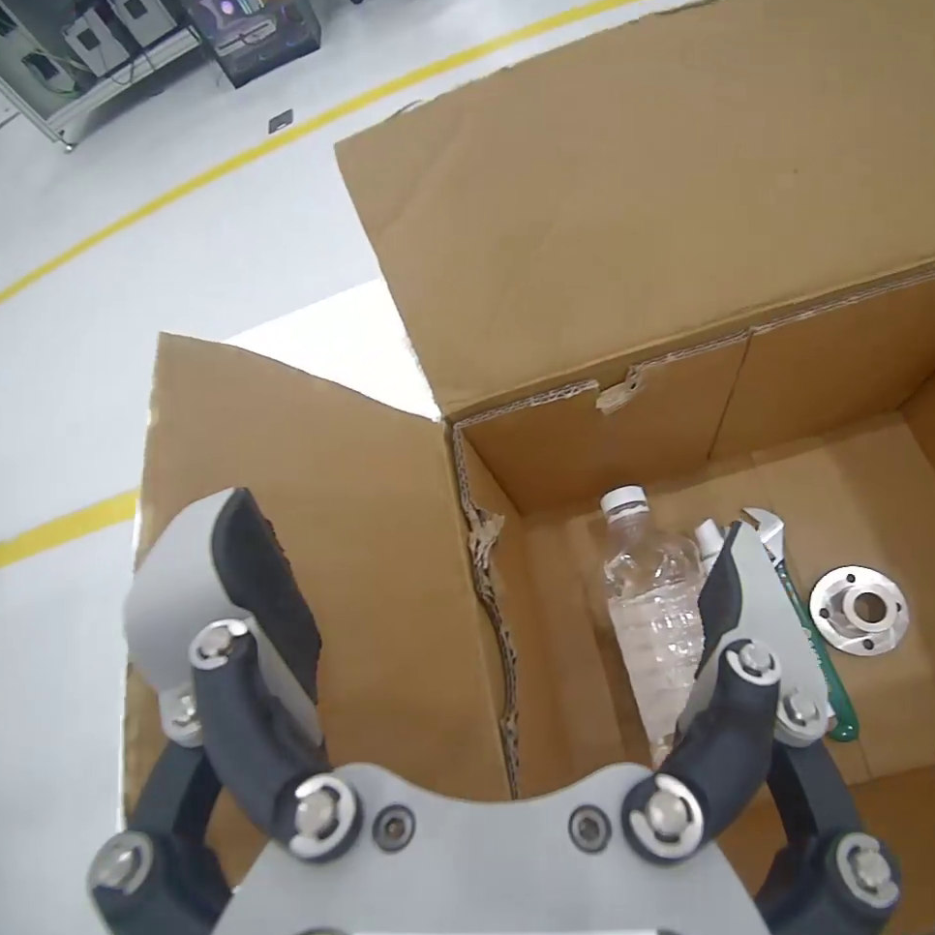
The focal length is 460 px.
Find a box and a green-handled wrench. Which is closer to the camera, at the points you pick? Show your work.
Box: pixel (753, 248), depth ≈ 19.6 cm
Green-handled wrench: pixel (774, 528), depth ≈ 31.5 cm
Compare the depths: 19.6 < 31.5
Closer to the camera: box
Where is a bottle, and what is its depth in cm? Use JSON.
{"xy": [654, 578], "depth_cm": 28.4}
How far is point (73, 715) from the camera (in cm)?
113.8
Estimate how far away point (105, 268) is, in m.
1.784
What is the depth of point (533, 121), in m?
0.200
